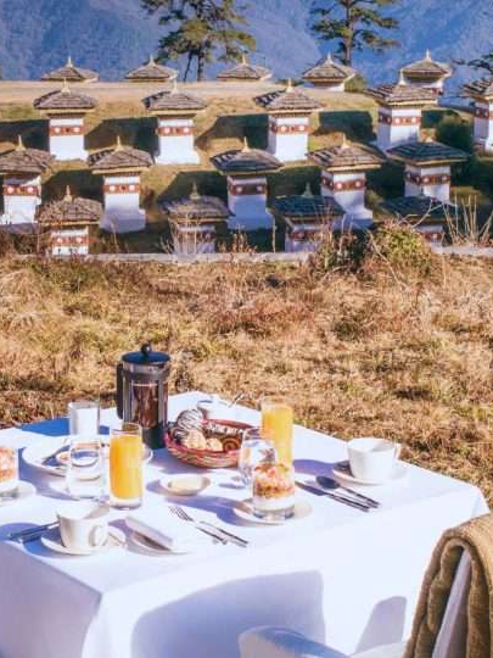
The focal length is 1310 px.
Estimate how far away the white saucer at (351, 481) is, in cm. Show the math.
Opposite edges: (329, 473), (408, 475)
True size ≈ 20.6 cm
Apparent size = √((408 - 329)² + (475 - 473)²) = 79 px
Depth = focal length × true size / apparent size = 1310 × 20.6 / 79 = 341.6 cm
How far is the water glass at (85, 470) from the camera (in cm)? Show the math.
Opposite edges: (85, 436), (85, 498)
True size ≈ 15.8 cm
Apparent size = 498 - 436 = 62 px
Depth = focal length × true size / apparent size = 1310 × 15.8 / 62 = 333.8 cm
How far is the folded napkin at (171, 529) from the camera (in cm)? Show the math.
Opposite edges: (136, 509), (196, 552)
True size ≈ 16.8 cm
Apparent size = √((196 - 136)² + (552 - 509)²) = 74 px
Depth = focal length × true size / apparent size = 1310 × 16.8 / 74 = 297.4 cm
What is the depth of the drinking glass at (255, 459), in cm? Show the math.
Opposite edges: (251, 428), (251, 487)
True size ≈ 14.5 cm
Apparent size = 487 - 428 = 59 px
Depth = focal length × true size / apparent size = 1310 × 14.5 / 59 = 321.9 cm
